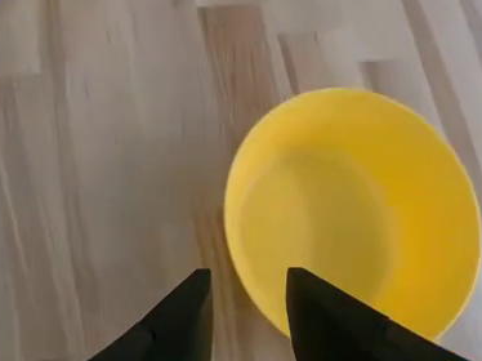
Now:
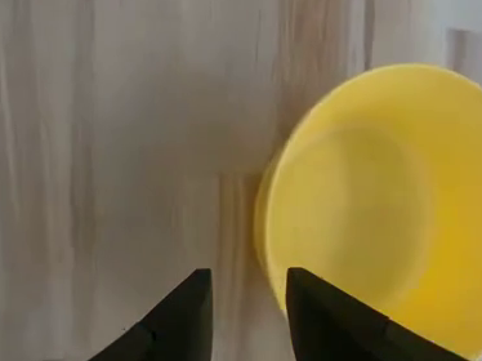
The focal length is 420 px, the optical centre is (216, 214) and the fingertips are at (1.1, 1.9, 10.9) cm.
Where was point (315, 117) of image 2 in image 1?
[253, 147]
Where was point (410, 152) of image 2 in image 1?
[354, 166]
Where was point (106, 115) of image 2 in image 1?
[89, 186]
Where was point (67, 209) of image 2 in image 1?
[70, 268]
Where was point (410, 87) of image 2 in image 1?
[327, 108]
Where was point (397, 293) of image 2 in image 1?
[376, 297]
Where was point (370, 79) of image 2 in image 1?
[291, 107]
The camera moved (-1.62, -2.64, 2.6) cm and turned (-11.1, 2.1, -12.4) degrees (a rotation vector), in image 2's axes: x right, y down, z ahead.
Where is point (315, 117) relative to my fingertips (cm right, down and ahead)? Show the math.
In image 1: (253, 147)
Lens distortion: small
Corrected for the turn = (253, 147) rotated by (11.1, -2.1, 12.4) degrees = (262, 69)
Parallax in x = 262 - 315 = -53 px
Pixels from centre = 262 - 216 = 46 px
Depth = (focal length × move right - pixels from centre × move ahead) / parallax = (420 × (-1.62) - 46 × 2.6) / (-53) = (-680.4 - 119.6) / (-53) = -800 / (-53) = 15.1 cm
Right of the camera = (x - centre x) × depth / focal length = (315 - 216) × 15.1 / 420 = 3.6 cm
Down from the camera = (y - centre y) × depth / focal length = (117 - 214) × 15.1 / 420 = -3.5 cm
Offset = (right, down, depth) - fingertips = (3.6, -3.5, 15.1) - (1.1, 1.9, 10.9) = (2.5, -5.4, 4.2) cm
Between the fingers? no
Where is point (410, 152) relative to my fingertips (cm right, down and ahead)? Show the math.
In image 1: (354, 166)
Lens distortion: small
Corrected for the turn = (354, 166) rotated by (11.1, -2.1, 12.4) degrees = (358, 113)
Parallax in x = 358 - 410 = -52 px
Pixels from centre = 358 - 216 = 142 px
Depth = (focal length × move right - pixels from centre × move ahead) / parallax = (420 × (-1.62) - 142 × 2.6) / (-52) = (-680.4 - 369.2) / (-52) = -1049.6 / (-52) = 20.2 cm
Right of the camera = (x - centre x) × depth / focal length = (410 - 216) × 20.2 / 420 = 9.3 cm
Down from the camera = (y - centre y) × depth / focal length = (152 - 214) × 20.2 / 420 = -3.0 cm
Offset = (right, down, depth) - fingertips = (9.3, -3.0, 20.2) - (1.1, 1.9, 10.9) = (8.2, -4.9, 9.3) cm
Between the fingers? no
